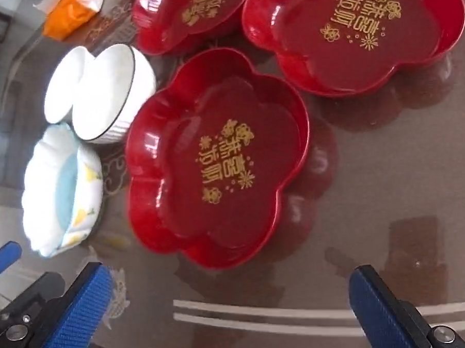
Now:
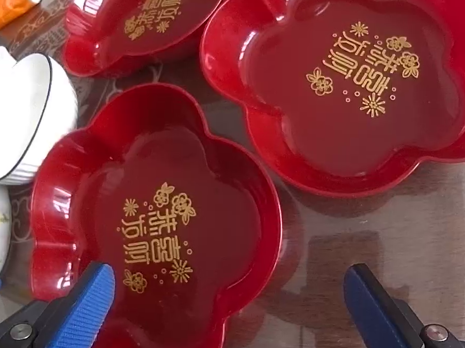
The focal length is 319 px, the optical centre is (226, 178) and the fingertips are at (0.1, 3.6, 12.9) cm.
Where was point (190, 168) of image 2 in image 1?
[247, 104]
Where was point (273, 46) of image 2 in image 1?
[294, 15]
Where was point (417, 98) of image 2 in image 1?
[401, 31]
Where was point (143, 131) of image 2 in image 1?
[209, 84]
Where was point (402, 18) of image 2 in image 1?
out of view
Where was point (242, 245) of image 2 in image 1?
[289, 149]
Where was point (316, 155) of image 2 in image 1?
[333, 82]
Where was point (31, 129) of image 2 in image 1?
[120, 98]
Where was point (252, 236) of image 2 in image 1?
[295, 142]
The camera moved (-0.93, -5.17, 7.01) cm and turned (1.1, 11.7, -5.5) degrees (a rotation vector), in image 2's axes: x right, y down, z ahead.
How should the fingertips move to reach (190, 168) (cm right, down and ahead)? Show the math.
In image 1: (247, 104)
Lens distortion: small
Without the rotation = (247, 104) rotated by (-1.1, -11.7, 5.5) degrees = (188, 109)
Shift in y = 109 - 168 = -59 px
Pixels from centre = 109 - 178 = -69 px
Depth = (focal length · move down - pixels from centre · move ahead) / shift = (319 · (-5.17) - (-69) · 7.01) / (-59) = (-1649.23 - (-483.69)) / (-59) = -1165.54 / (-59) = 19.8 cm
Right of the camera = (x - centre x) · depth / focal length = (190 - 226) · 19.8 / 319 = -2.2 cm
Down from the camera = (y - centre y) · depth / focal length = (168 - 178) · 19.8 / 319 = -0.6 cm
From the fingertips = (right, down, depth) - fingertips = (-2.2, -0.6, 19.8) - (0.1, 3.6, 12.9) = (-2.3, -4.2, 6.9) cm
Between the fingers? no
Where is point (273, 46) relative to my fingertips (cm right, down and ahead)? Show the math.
In image 1: (294, 15)
Lens distortion: too large to triangulate
Estimated depth ≈ 19.5 cm
Right of the camera ≈ 3.1 cm
Down from the camera ≈ -8.6 cm
From the fingertips = (right, down, depth) - fingertips = (3.1, -8.6, 19.5) - (0.1, 3.6, 12.9) = (3.0, -12.2, 6.6) cm
Between the fingers? no
